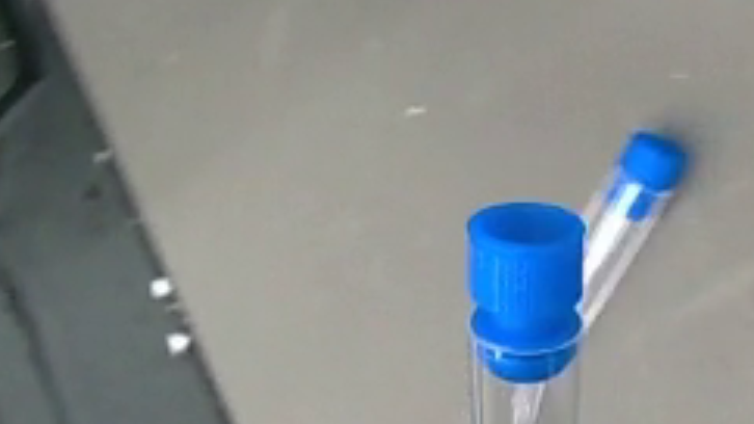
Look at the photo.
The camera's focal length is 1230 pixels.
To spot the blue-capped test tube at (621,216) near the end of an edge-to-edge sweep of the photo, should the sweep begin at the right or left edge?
left
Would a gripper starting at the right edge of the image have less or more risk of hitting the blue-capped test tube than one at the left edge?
more
